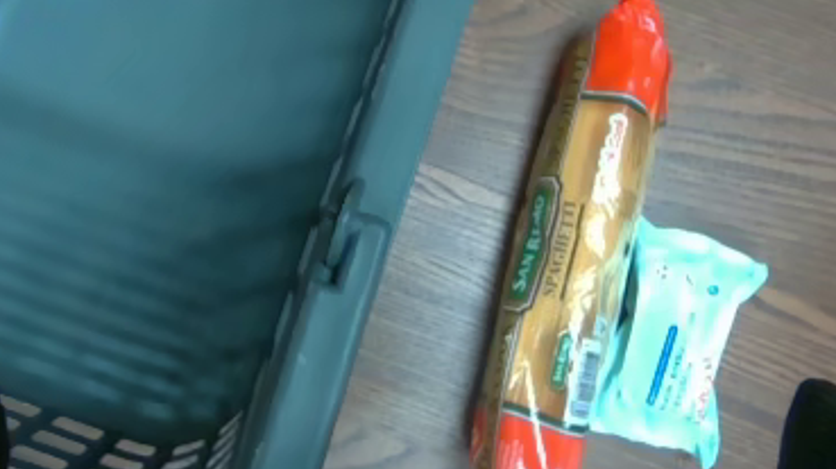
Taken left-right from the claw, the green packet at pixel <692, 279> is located 17.9 centimetres right.
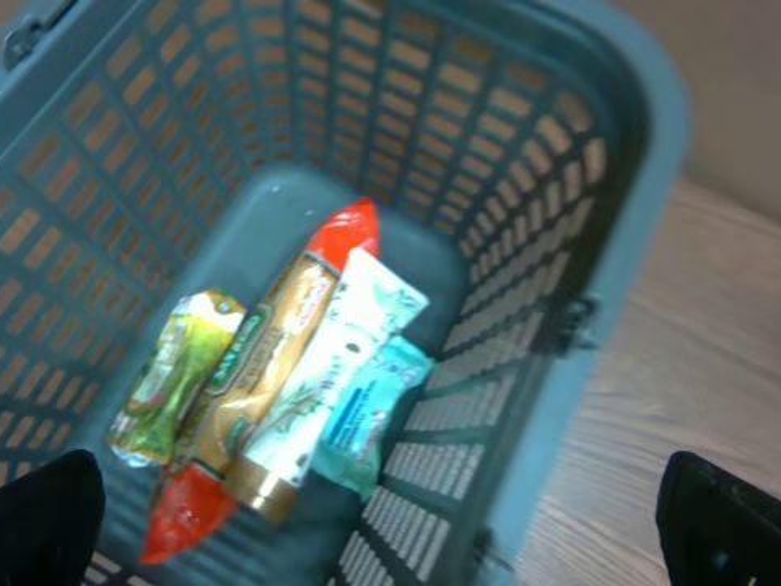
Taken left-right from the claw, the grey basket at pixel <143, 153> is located 14.7 centimetres left.
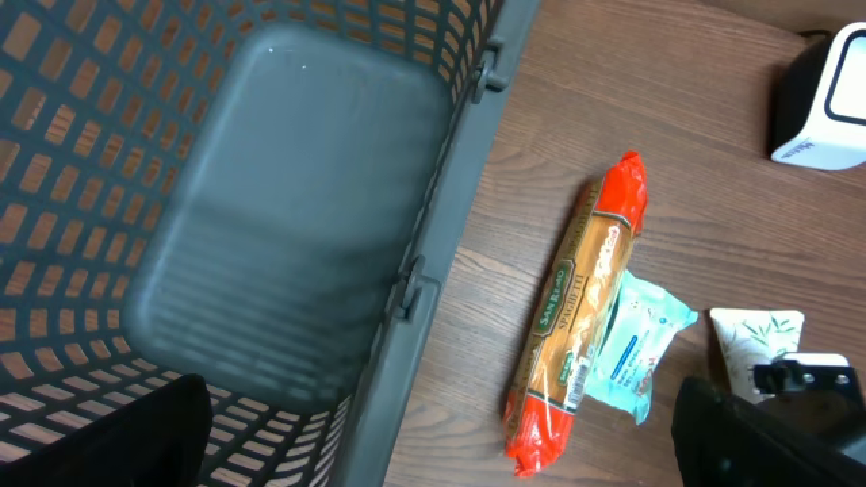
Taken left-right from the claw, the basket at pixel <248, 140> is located 18.9 centimetres left.
